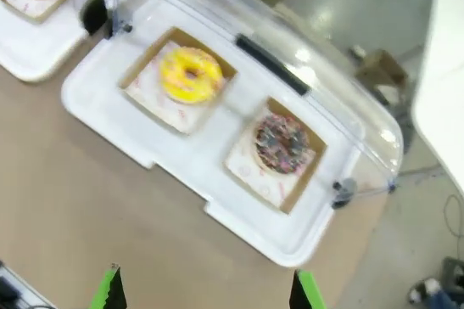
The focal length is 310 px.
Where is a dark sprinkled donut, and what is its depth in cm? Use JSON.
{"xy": [281, 139], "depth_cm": 45.3}
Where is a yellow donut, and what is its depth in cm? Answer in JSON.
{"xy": [192, 77], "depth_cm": 45.4}
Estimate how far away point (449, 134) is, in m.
0.61
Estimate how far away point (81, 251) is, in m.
0.43
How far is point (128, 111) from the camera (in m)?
0.45
